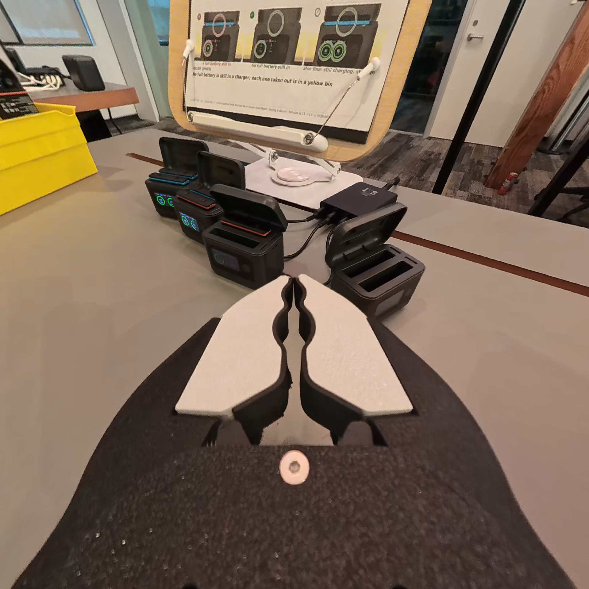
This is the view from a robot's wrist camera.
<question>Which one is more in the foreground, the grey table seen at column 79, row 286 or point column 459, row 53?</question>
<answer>The grey table seen at column 79, row 286</answer>
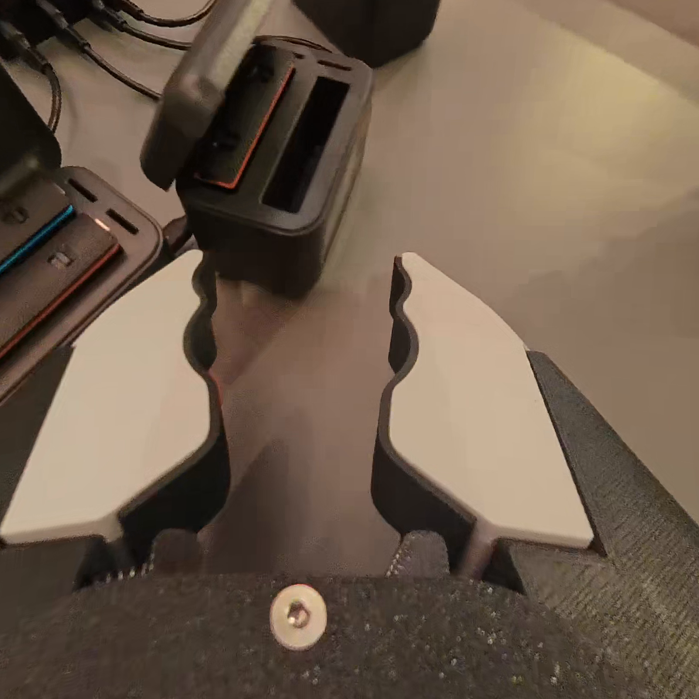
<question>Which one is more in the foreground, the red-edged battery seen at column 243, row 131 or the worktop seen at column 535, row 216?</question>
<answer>The red-edged battery</answer>
